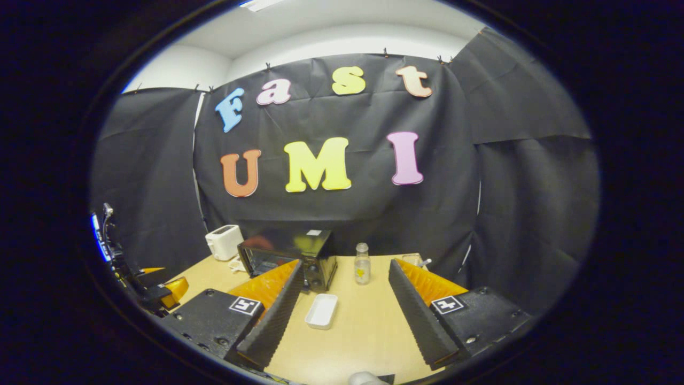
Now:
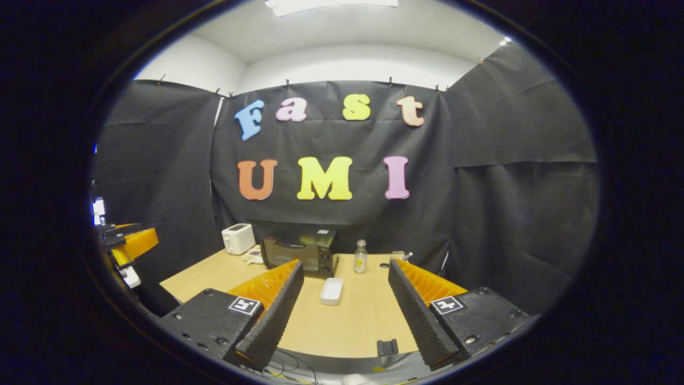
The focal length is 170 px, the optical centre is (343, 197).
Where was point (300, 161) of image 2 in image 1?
[286, 148]
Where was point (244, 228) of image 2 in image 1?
[229, 230]
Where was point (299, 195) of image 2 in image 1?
[288, 188]
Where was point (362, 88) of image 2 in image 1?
[353, 61]
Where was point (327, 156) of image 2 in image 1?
[318, 138]
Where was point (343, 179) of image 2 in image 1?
[339, 164]
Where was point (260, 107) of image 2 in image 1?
[240, 95]
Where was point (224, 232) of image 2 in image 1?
[208, 236]
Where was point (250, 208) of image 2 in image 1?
[238, 206]
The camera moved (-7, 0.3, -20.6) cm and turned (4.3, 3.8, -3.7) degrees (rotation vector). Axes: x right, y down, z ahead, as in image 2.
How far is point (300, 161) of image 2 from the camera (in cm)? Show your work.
Match in image 1: (286, 148)
Lens distortion: too large to triangulate
Estimated depth: about 107.3 cm
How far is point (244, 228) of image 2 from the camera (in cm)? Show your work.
Match in image 1: (229, 230)
Lens distortion: too large to triangulate
Estimated depth: about 90.2 cm
